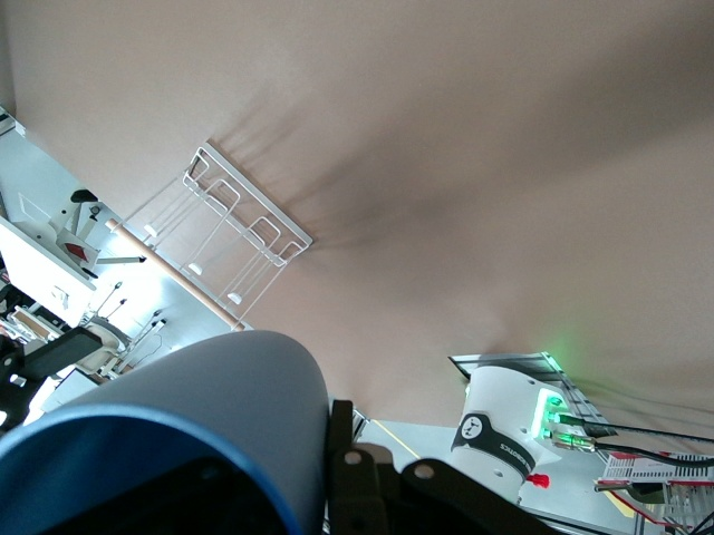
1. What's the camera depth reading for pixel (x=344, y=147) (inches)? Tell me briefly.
Pixel (x=344, y=147) is at a depth of 20.9 inches.
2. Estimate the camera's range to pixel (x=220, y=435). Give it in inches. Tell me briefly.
Pixel (x=220, y=435) sits 3.5 inches from the camera.
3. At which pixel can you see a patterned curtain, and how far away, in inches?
I don't see a patterned curtain.
